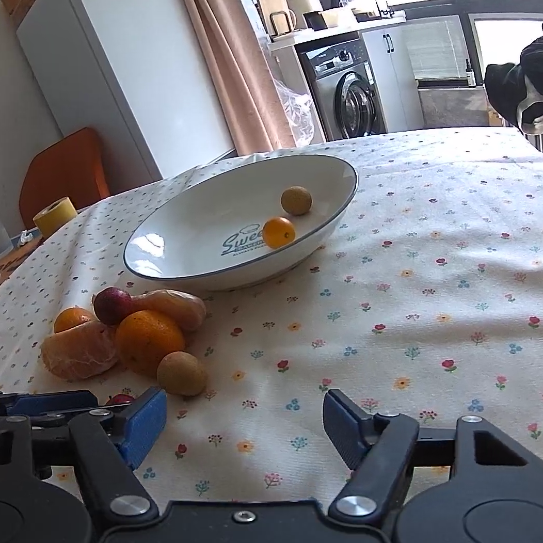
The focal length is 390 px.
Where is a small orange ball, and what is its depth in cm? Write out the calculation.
Position in the image: (277, 232)
Edge pixels: (262, 239), (292, 225)
Apparent span = sqrt((292 - 262)**2 + (239 - 225)**2) = 33 px
Physical span ~ 2.5 cm
Depth = focal length * physical span / apparent span = 390 * 2.5 / 33 = 29.5 cm
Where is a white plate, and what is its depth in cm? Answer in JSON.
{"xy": [202, 239], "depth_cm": 36.2}
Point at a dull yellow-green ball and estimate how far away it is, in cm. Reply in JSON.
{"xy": [297, 200], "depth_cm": 32.4}
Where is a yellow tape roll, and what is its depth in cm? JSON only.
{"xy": [62, 211], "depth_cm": 62.8}
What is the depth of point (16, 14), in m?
0.97
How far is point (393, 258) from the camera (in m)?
0.25
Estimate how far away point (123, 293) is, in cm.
23.7
